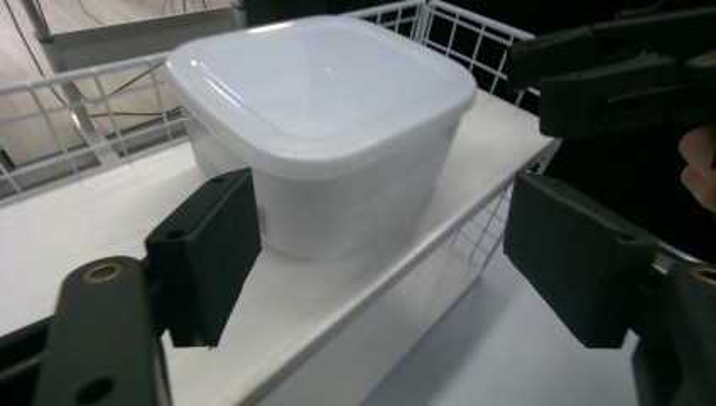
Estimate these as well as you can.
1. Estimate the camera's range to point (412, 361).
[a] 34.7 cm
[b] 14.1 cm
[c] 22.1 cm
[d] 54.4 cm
[a] 34.7 cm
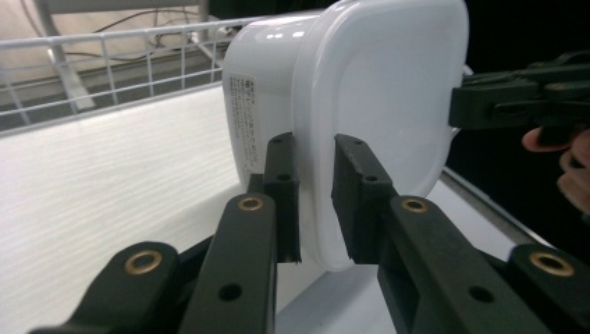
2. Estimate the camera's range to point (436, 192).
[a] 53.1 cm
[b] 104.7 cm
[a] 53.1 cm
